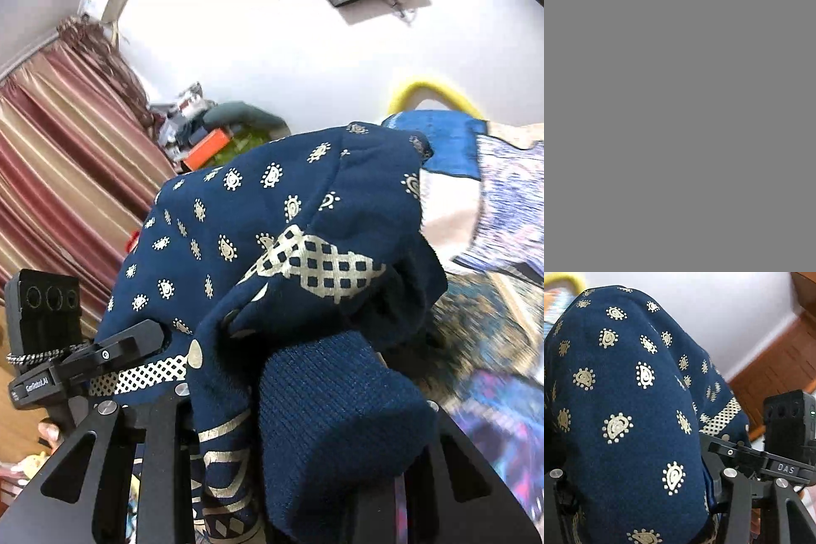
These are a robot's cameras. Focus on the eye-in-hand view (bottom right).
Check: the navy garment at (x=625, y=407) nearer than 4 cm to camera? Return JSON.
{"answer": false}
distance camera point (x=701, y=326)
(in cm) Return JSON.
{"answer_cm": 162}
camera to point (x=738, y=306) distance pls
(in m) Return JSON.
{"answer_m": 1.56}
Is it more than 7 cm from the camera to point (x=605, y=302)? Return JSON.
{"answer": true}
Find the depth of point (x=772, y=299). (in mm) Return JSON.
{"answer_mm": 1635}
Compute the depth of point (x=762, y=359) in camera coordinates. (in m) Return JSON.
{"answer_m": 2.14}
